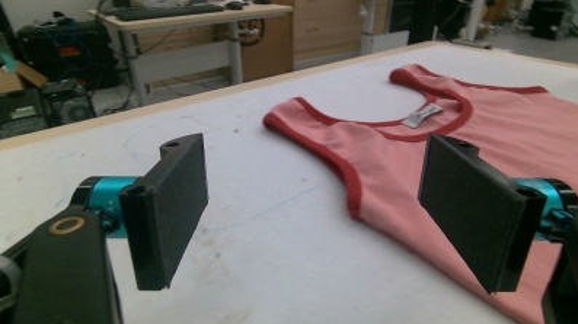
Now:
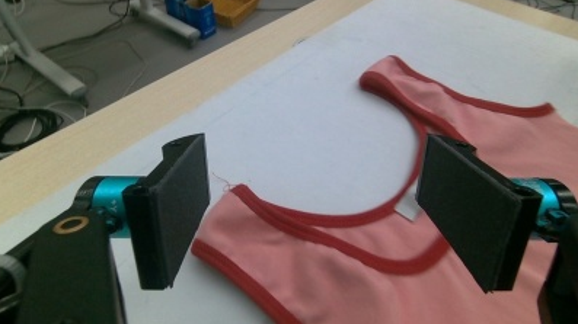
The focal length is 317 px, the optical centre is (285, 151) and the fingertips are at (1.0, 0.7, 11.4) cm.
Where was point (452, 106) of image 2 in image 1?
[459, 87]
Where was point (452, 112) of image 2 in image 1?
[458, 90]
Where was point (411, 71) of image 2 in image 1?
[430, 73]
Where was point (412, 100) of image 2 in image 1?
[428, 84]
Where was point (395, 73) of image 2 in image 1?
[417, 73]
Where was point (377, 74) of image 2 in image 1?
[402, 70]
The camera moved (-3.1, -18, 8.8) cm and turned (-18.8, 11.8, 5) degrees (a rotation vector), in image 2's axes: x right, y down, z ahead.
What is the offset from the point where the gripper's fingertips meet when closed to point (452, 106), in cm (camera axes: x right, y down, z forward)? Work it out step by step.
In image 1: (459, 87)
Lens distortion: small
With the camera's turn undone = (459, 87) rotated by (18.8, -11.8, -5) degrees = (387, -36)
Parallax in y = -36 - 106 = -142 px
Pixels from centre = -36 - 151 = -187 px
Depth = (focal length * move down - pixels from centre * move ahead) / parallax = (317 * (-18) - (-187) * 8.8) / (-142) = (-5706 - (-1645.6)) / (-142) = -4060.4 / (-142) = 28.6 cm
Right of the camera = (x - centre x) * depth / focal length = (452 - 285) * 28.6 / 317 = 15.1 cm
Down from the camera = (y - centre y) * depth / focal length = (106 - 151) * 28.6 / 317 = -4.1 cm
From the fingertips = (right, down, depth) - fingertips = (15.1, -4.1, 28.6) - (1.0, 0.7, 11.4) = (14.1, -4.8, 17.2) cm
Would the fingertips close on that exact spot? no
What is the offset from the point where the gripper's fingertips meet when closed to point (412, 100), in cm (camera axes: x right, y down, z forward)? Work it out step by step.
In image 1: (428, 84)
Lens distortion: small
With the camera's turn undone = (428, 84) rotated by (18.8, -11.8, -5) degrees = (357, -39)
Parallax in y = -39 - 100 = -139 px
Pixels from centre = -39 - 151 = -190 px
Depth = (focal length * move down - pixels from centre * move ahead) / parallax = (317 * (-18) - (-190) * 8.8) / (-139) = (-5706 - (-1672)) / (-139) = -4034 / (-139) = 29.0 cm
Right of the camera = (x - centre x) * depth / focal length = (412 - 285) * 29.0 / 317 = 11.6 cm
Down from the camera = (y - centre y) * depth / focal length = (100 - 151) * 29.0 / 317 = -4.7 cm
From the fingertips = (right, down, depth) - fingertips = (11.6, -4.7, 29.0) - (1.0, 0.7, 11.4) = (10.6, -5.4, 17.6) cm
Would the fingertips close on that exact spot? no
